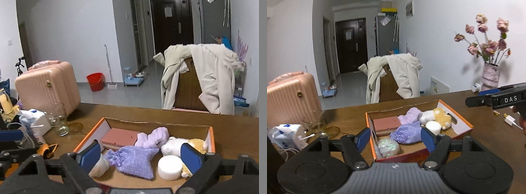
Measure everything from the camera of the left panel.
How wide do my fingers need to spread to hold the white foam cylinder at (x=170, y=167) in cm?

roughly 5.7 cm

Need depth of the white foam cylinder at (x=170, y=167) from the camera. Measure in cm.

Close to 34.3 cm.

